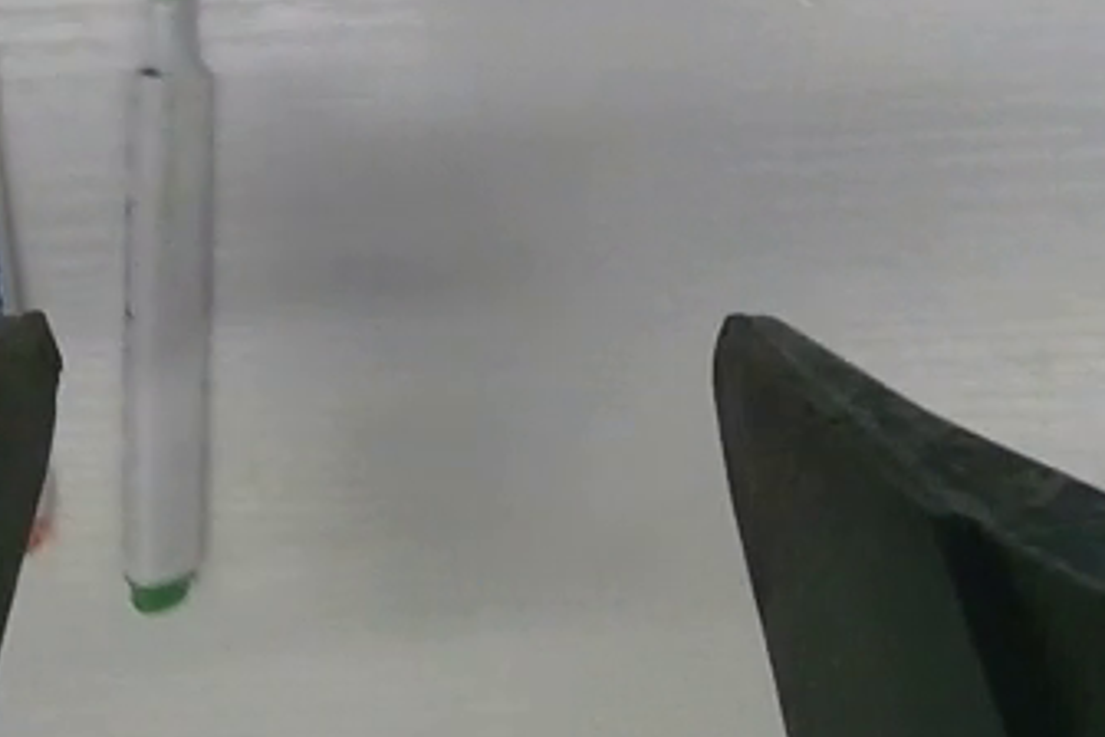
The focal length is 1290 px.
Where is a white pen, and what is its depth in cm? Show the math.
Position in the image: (172, 87)
Endpoints: (125, 277), (210, 279)
Span in pixels = sqrt((210 - 125)^2 + (279 - 277)^2) = 85 px
Actual span ≈ 1.4 cm
Distance = focal length * actual span / span in pixels = 1290 * 1.4 / 85 = 21.2 cm
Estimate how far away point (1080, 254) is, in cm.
21.2
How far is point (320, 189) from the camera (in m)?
0.216
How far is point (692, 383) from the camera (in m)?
0.130
